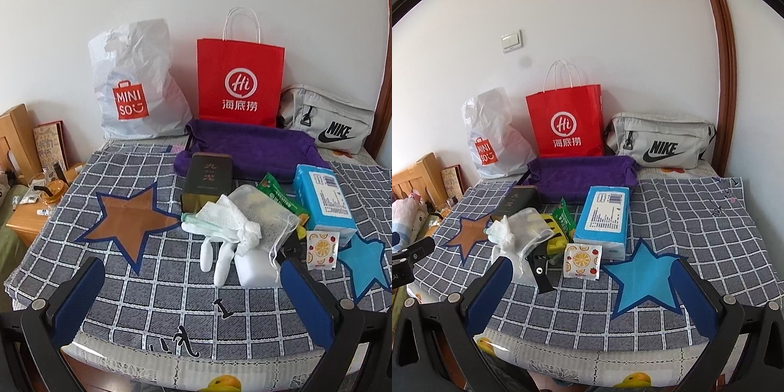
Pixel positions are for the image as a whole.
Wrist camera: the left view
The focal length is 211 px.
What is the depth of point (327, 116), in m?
0.485
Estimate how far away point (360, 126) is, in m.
0.479
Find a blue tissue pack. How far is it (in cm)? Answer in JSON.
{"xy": [323, 201], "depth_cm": 30.6}
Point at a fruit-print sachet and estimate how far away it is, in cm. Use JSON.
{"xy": [321, 249], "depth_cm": 27.3}
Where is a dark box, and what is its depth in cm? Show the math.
Pixel: (208, 180)
Edge pixels: (185, 181), (233, 185)
Apparent span = sqrt((233 - 185)^2 + (185 - 181)^2) = 48 px
Physical span ≈ 7.8 cm
Distance from the camera = focal length * physical span / apparent span = 211 * 7.8 / 48 = 34.3 cm
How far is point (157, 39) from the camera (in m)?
0.362
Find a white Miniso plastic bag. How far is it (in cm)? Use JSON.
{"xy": [135, 92], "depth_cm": 43.3}
